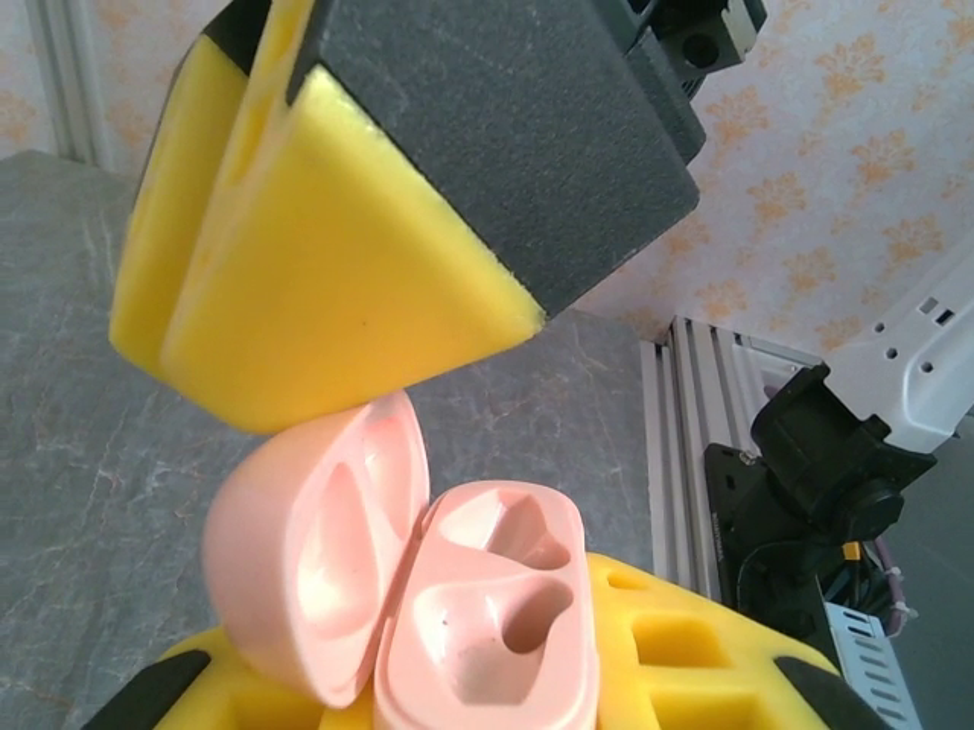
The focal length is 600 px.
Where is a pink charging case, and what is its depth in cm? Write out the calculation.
Location: (340, 584)
Edges: (204, 561), (585, 561)
Apparent size = 585 - 204 = 381 px
True size ≈ 4.2 cm
Distance from the camera = focal length · true size / apparent size = 600 · 4.2 / 381 = 6.6 cm
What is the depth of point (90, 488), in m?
0.36
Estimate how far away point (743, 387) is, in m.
0.61
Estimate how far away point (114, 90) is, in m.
0.67
